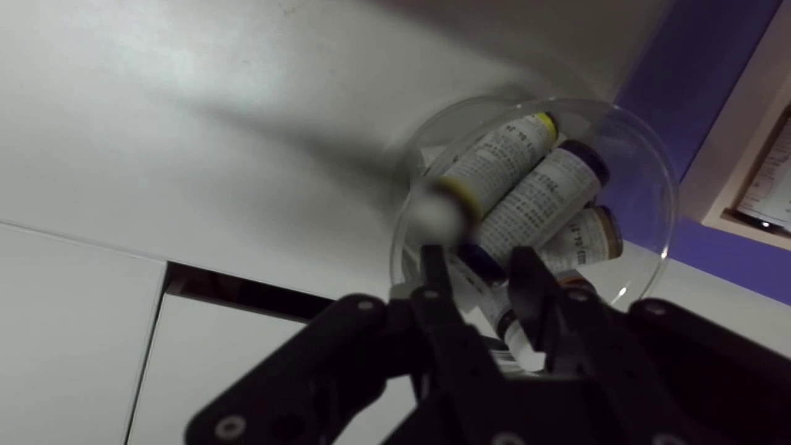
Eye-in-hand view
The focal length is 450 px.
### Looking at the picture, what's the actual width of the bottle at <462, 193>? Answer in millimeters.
23

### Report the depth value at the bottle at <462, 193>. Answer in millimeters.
172

